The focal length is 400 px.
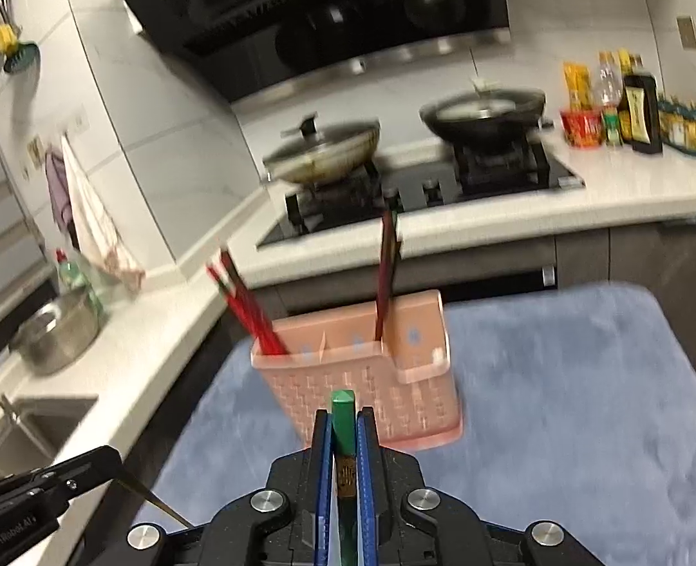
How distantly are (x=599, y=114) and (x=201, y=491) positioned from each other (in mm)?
1237

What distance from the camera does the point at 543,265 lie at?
0.722 metres

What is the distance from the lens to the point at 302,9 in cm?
89.0

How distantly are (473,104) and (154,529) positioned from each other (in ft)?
3.402

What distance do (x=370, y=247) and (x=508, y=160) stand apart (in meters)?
0.436

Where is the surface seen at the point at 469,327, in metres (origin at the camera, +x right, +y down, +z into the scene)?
(0.169, 0.060, 0.537)

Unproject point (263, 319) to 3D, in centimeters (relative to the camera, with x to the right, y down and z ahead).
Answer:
(-8.9, 3.7, 40.9)

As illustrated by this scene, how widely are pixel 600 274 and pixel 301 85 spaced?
38.13 inches

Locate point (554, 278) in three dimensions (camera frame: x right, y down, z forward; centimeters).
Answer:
(41.4, -1.7, 73.1)

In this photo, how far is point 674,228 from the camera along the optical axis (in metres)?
0.605

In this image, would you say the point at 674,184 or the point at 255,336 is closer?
the point at 255,336

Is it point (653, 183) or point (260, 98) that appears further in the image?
point (260, 98)

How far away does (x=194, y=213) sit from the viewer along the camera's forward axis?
978mm

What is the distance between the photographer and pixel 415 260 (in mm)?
771

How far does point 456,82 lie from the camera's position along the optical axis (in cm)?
107.6

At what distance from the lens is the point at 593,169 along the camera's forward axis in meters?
0.781

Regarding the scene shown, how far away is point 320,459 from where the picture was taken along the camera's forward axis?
0.298 ft

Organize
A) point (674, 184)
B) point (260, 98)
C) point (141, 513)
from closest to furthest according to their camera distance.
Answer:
point (141, 513) → point (674, 184) → point (260, 98)

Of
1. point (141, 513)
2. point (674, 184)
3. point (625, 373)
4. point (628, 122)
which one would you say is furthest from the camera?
point (628, 122)

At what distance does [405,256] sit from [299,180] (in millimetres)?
356

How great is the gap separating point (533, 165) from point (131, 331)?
97.9 centimetres

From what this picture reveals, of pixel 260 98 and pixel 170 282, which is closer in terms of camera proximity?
pixel 170 282

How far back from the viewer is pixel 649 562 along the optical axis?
194mm
